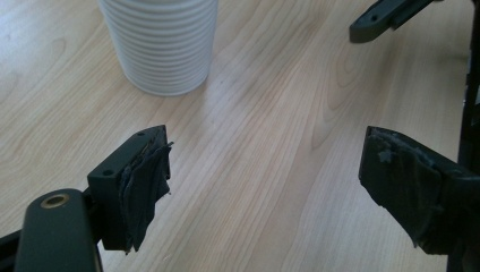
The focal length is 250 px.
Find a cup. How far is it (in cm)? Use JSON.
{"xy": [161, 30], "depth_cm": 13.8}
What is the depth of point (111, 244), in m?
0.071
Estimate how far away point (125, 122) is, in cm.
18.1
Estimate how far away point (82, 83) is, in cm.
18.7
